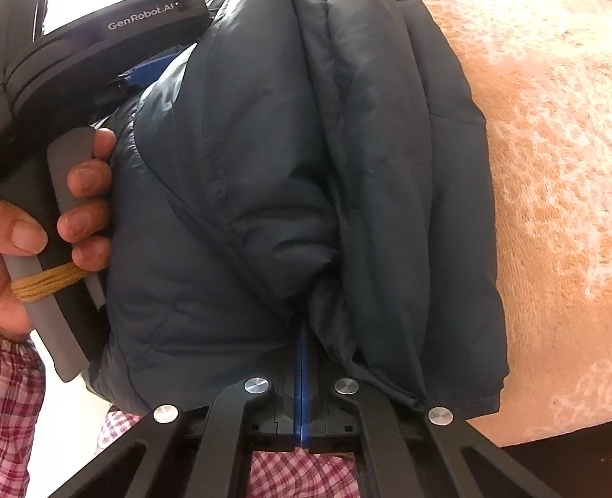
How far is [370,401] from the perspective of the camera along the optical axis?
0.07 meters

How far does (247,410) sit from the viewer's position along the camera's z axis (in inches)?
2.66

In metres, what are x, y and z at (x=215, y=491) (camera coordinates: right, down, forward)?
(-0.017, 0.046, 0.040)

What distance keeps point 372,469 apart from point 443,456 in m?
0.02

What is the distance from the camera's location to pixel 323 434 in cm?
6.3

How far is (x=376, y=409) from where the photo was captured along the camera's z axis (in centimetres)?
6.5

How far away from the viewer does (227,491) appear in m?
0.04

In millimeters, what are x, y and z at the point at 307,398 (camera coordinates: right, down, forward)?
(0, 41, 74)

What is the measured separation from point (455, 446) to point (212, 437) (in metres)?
0.06

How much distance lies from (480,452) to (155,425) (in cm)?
7.8

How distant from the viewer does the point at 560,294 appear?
8.9 centimetres

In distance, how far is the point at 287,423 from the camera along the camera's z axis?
0.07m

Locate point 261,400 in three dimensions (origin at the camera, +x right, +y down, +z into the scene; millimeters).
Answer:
(-12, 41, 72)

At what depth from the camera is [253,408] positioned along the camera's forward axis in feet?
0.23

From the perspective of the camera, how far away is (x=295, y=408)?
7.2 centimetres
